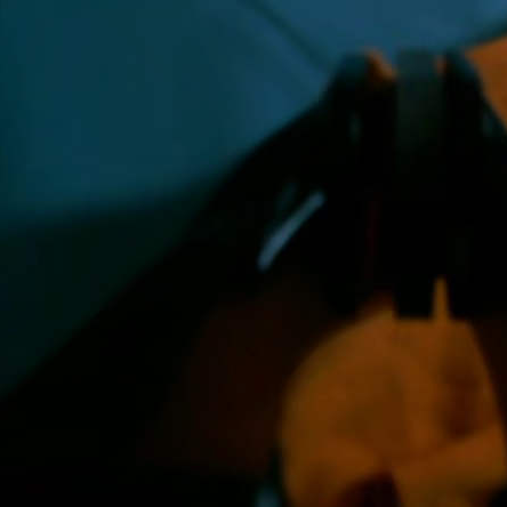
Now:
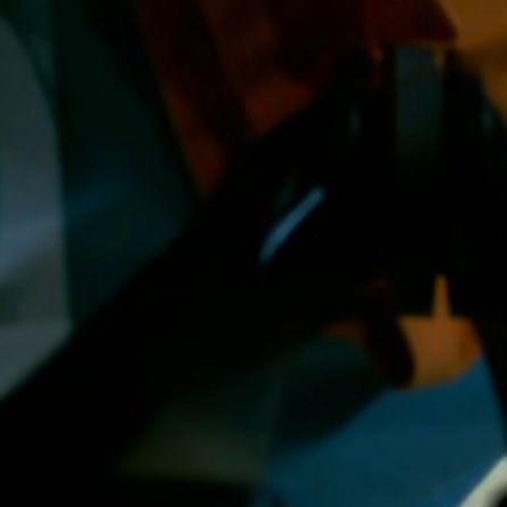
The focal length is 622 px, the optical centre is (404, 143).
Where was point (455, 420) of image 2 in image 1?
out of view
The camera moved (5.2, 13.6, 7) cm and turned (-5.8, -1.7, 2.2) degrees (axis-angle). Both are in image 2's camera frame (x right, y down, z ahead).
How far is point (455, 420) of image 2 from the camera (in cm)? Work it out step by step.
Same point in image 1: out of view, so can't triangulate
Estimated depth ≈ 16.4 cm
